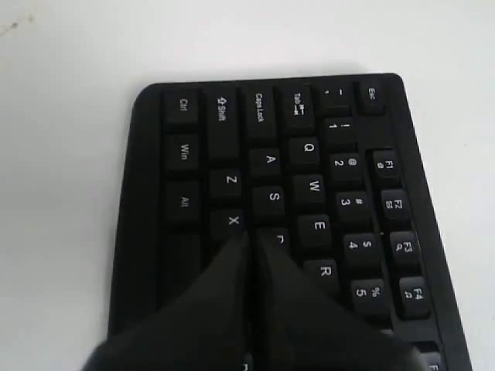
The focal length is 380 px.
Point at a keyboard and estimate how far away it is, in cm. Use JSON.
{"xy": [306, 162], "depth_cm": 17.9}
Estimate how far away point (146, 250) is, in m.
0.17
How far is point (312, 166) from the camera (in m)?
0.18
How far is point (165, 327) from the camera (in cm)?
6.4
